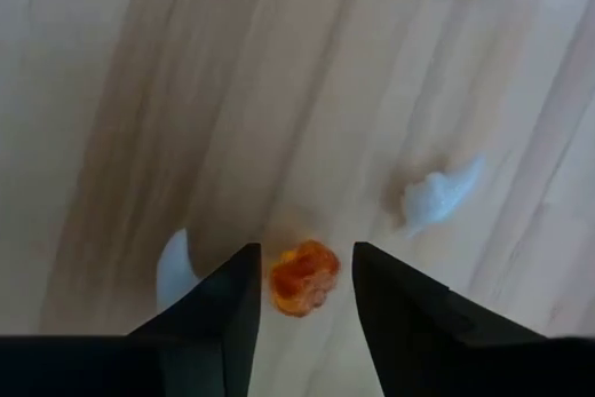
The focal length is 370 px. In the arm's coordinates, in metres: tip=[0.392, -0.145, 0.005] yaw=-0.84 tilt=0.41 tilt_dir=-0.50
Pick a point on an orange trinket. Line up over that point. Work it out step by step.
Orange trinket: pixel (303, 276)
Spot straight below the gripper: (307, 255)
Gap right in the image ≈ -0.003 m
Gap up in the image ≈ -0.006 m
Image right, in the arm's axes = (cos(yaw), sin(yaw)) = (cos(-0.84), sin(-0.84)) = (0.667, -0.745)
Image up, in the arm's axes = (-sin(yaw), cos(yaw)) = (0.745, 0.667)
Move = gap right × image right + gap up × image up = -0.003 × (0.667, -0.745) + (-0.006) × (0.745, 0.667) = (-0.006, -0.002) m
Target = tip + move = (0.392, -0.145) + (-0.006, -0.002) = (0.386, -0.147) m
Distance to move = √((-0.006)² + (-0.002)²) = 0.006 m
Already lined up (within 0.02 m)? 0.006 < 0.02, so yes
